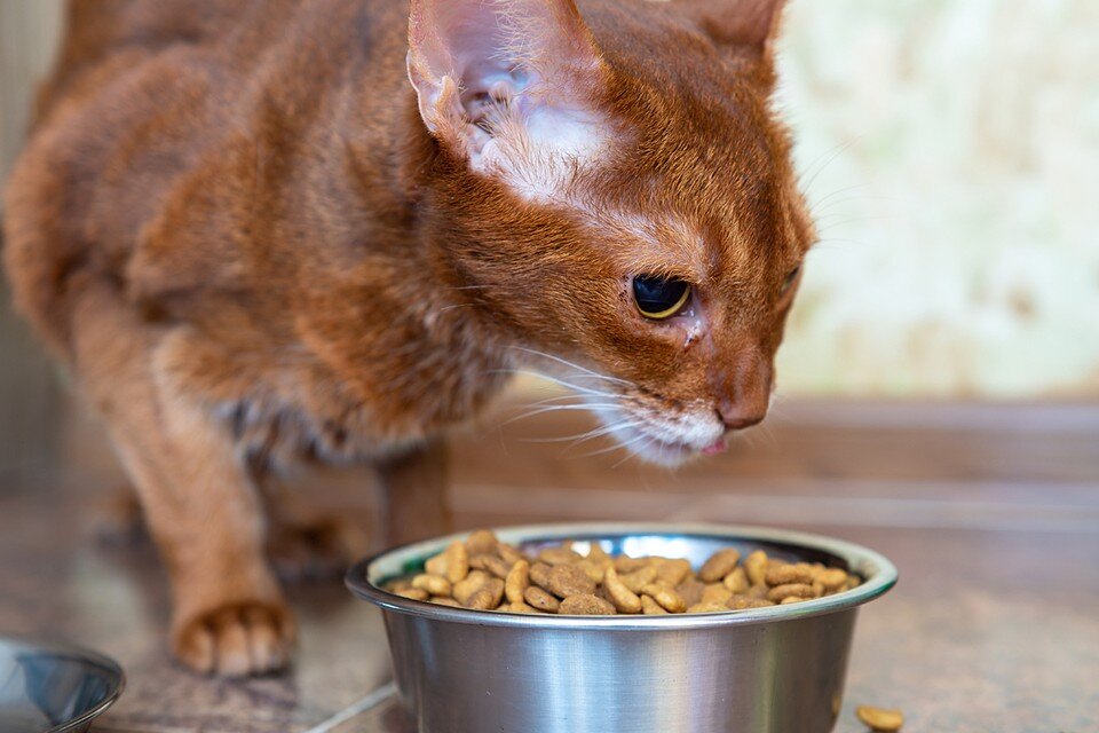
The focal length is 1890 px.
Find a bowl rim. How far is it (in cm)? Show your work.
Position in the image: (633, 623)
Edges: (345, 582), (894, 573)
Size in pixels = √((894 − 345)² + (582 − 573)²) = 549 px
Actual size ≈ 13.4 cm
Depth = focal length × actual size ÷ size in pixels = 1890 × 13.4 ÷ 549 = 46.1 cm
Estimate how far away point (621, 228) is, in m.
0.490
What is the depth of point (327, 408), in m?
0.573
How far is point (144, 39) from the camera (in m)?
0.642
